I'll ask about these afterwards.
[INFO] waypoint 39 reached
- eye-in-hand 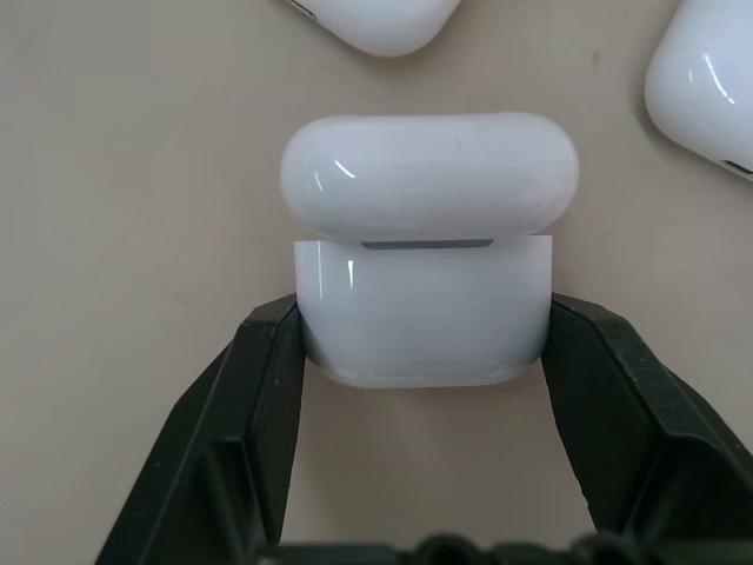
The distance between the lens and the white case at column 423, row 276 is 8 centimetres.
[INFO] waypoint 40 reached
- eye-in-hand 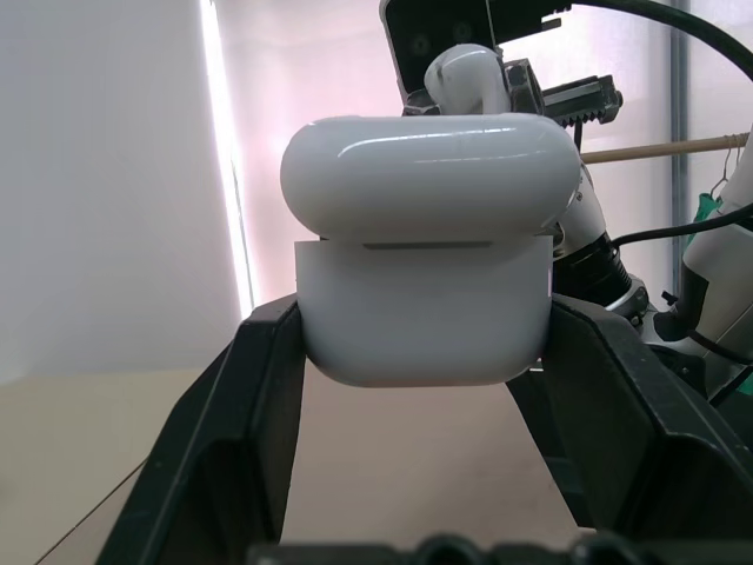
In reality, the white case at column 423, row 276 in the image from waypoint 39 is 5 centimetres wide.
